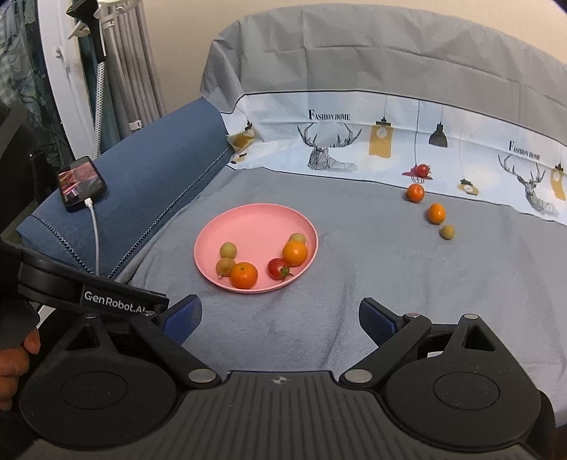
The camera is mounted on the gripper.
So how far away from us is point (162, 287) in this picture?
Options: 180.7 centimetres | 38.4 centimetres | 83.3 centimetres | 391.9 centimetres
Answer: 38.4 centimetres
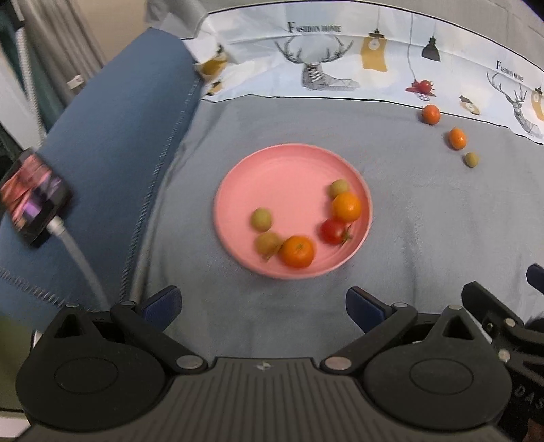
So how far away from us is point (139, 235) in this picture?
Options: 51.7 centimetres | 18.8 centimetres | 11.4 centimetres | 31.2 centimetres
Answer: 31.2 centimetres
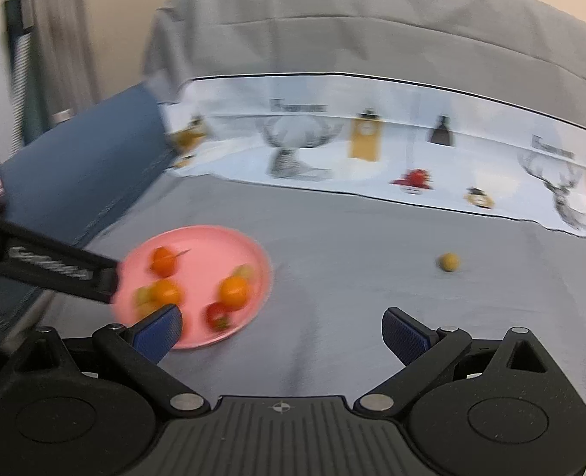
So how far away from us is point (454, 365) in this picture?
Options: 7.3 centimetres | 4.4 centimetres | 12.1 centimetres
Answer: 7.3 centimetres
